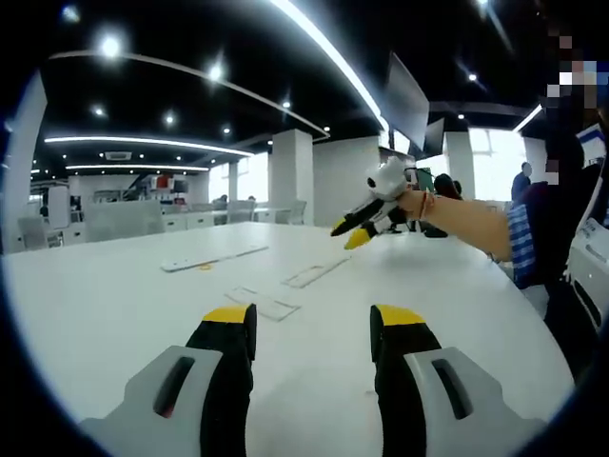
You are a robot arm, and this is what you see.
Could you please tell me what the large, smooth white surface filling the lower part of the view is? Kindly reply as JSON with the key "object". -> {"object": "table"}
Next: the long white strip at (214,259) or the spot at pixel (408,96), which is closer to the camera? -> the long white strip at (214,259)
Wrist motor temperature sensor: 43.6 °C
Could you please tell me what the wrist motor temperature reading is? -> The wrist motor temperature reading is 43.6 °C.
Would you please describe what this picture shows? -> A gripper with yellow-tipped fingers faces a white surface holding a few thin flat items, while a person's arm reaches in from the right inside a bright open-plan office.
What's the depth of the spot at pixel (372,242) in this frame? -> approximately 58.7cm
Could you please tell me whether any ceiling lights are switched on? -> Yes, several are on.
